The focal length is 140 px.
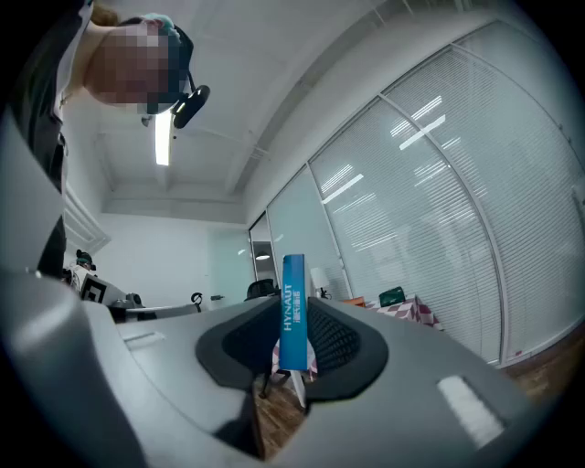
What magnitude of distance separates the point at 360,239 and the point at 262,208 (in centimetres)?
174.3

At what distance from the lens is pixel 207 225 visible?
98.78 inches

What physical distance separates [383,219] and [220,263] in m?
2.587

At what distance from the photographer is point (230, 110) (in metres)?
1.582

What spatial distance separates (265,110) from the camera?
1603mm

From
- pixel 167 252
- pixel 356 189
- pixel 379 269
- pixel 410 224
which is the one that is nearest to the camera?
pixel 410 224

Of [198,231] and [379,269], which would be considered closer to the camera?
[379,269]

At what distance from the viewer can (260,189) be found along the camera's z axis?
2448mm

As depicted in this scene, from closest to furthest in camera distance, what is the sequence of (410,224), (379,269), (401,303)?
1. (401,303)
2. (410,224)
3. (379,269)

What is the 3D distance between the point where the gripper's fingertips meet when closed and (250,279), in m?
2.733

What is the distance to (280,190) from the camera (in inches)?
76.88

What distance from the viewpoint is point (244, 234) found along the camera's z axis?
9.285ft

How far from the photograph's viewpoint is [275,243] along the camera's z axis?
2017mm

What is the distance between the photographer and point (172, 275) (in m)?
1.855

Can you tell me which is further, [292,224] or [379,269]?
[292,224]

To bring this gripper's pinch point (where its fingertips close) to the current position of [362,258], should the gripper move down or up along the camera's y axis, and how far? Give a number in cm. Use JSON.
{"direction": "down", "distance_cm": 17.5}

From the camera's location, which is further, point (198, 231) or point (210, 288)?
point (198, 231)

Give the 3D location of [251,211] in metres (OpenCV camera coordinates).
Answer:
(-0.836, -0.382, 2.722)

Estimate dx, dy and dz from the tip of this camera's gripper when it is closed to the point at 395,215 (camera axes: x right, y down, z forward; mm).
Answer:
(746, -162, 755)

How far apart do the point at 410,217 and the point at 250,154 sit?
8.031 feet

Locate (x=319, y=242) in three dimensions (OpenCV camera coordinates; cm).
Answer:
(27.4, 12.8, 141.2)

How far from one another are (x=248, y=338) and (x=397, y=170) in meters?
1.224

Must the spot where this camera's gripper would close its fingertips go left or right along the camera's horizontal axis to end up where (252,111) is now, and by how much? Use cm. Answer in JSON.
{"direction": "left", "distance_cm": 61.6}

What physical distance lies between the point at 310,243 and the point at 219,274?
1.837 metres

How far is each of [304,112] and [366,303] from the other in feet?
7.807

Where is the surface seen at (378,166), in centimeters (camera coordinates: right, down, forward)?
(69.0, -51.2, 94.9)

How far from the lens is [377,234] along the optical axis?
960 millimetres
